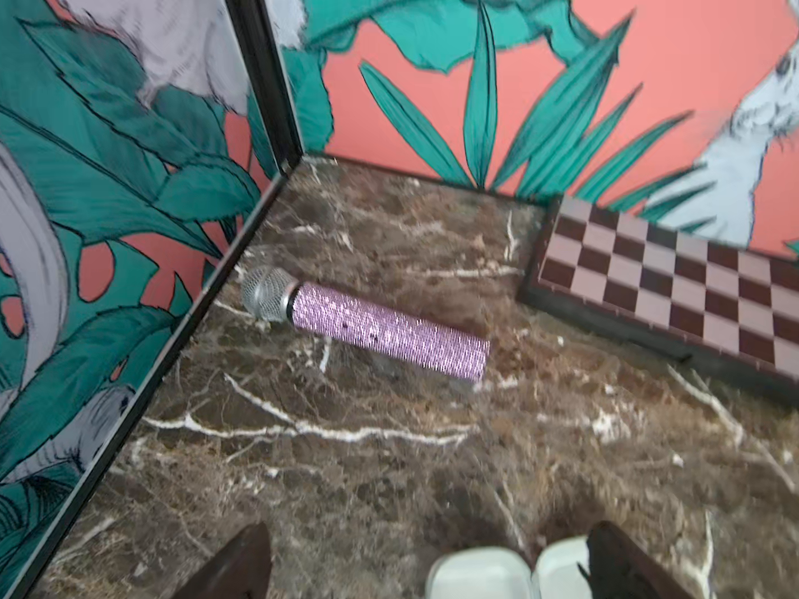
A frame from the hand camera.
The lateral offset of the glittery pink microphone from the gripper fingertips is 4.0 cm to the left.
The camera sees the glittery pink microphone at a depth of 34.0 cm.
